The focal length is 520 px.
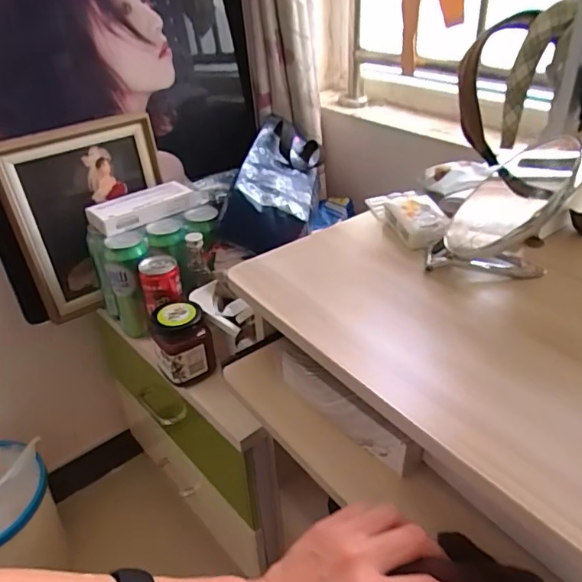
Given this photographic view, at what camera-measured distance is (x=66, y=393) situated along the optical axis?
101.4 centimetres

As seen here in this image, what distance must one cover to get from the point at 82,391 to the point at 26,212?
1.228ft

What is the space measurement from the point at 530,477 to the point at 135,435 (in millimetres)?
1069

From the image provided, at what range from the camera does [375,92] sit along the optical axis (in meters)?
1.156

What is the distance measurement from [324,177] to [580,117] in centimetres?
61.0

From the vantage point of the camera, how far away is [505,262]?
21.68 inches

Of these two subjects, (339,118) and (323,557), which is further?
(339,118)

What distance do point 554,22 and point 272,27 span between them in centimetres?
58.1

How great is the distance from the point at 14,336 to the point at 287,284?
2.014 feet

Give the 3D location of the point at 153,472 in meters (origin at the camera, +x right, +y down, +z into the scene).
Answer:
(-0.332, 0.437, 1.255)

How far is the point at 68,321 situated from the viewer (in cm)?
92.2

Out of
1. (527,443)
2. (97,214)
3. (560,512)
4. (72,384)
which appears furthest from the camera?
(72,384)

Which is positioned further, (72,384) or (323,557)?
(72,384)

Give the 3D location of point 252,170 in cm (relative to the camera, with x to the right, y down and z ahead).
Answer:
(-6.1, -19.4, 84.3)

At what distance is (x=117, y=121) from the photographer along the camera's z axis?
86.8 cm

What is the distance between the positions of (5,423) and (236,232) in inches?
23.01

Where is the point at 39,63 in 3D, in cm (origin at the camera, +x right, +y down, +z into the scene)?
(-53.5, -48.4, 112.6)

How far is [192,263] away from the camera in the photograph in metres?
0.817

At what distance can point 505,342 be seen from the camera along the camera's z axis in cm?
45.2

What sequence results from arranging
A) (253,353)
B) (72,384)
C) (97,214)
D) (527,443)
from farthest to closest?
(72,384) > (97,214) > (253,353) > (527,443)

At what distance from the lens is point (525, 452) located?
355mm

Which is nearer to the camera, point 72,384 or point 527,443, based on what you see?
point 527,443

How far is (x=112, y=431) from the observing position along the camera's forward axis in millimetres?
1167
